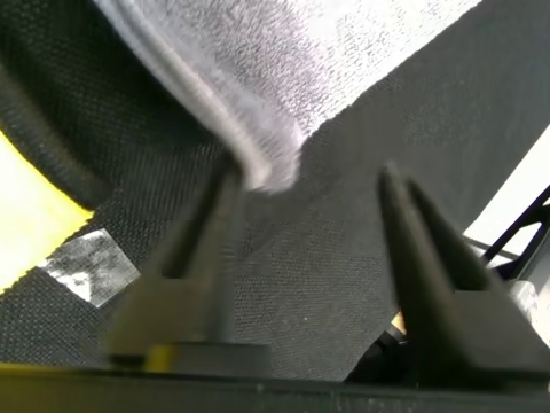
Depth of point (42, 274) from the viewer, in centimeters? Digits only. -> 10.6
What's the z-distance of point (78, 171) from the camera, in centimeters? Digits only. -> 9.0
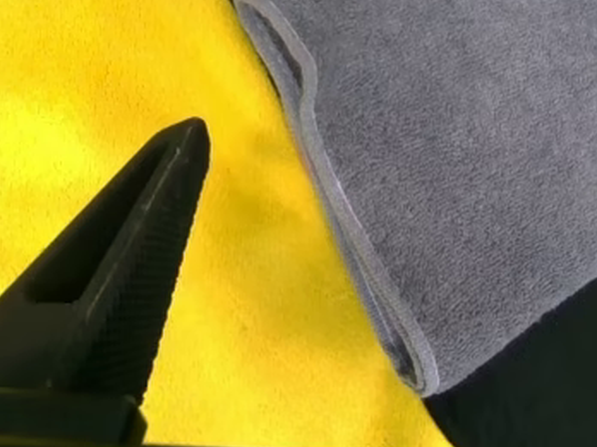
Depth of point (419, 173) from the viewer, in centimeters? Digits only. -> 21.5
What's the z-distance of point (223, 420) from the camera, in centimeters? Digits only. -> 20.5
